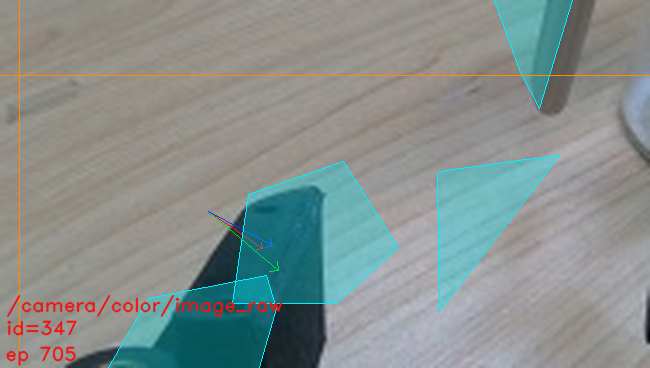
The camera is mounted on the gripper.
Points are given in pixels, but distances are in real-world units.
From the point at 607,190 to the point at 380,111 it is 7.1 centimeters.
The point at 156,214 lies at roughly 19.7 centimeters from the camera.
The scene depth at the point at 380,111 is 22.5 centimeters.
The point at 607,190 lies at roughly 19.3 centimeters from the camera.
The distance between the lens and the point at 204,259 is 18.4 centimeters.
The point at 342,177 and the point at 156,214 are 4.9 centimeters apart.
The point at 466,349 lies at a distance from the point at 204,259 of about 6.7 centimeters.
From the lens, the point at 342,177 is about 20.3 centimeters away.
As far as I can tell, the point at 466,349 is 15.8 centimeters from the camera.
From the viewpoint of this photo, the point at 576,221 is 18.4 centimeters away.
